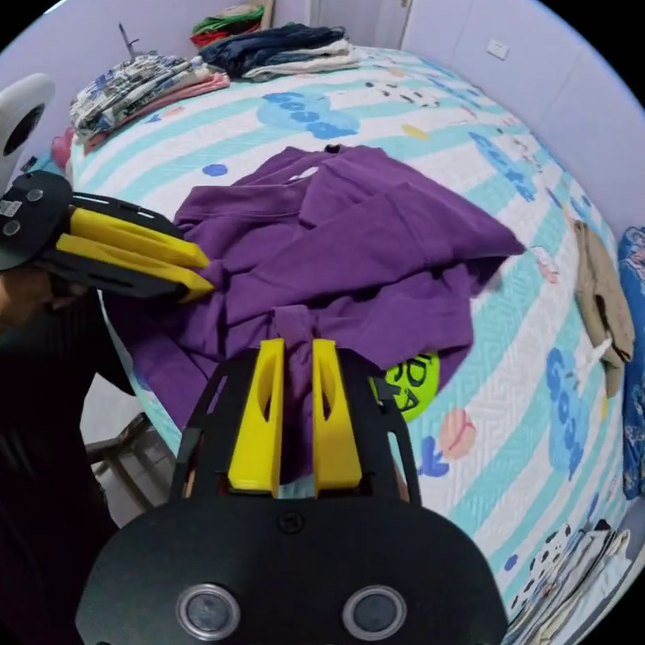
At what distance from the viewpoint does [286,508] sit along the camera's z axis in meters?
0.043

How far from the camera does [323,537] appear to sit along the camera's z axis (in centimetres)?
3.7

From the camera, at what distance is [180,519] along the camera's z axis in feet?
0.116

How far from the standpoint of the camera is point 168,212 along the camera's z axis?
9.39 inches

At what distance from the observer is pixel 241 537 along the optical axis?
35mm

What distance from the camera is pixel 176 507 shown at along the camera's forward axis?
0.124 feet

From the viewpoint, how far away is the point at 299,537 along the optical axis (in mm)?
37

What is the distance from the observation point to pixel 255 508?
0.042 m
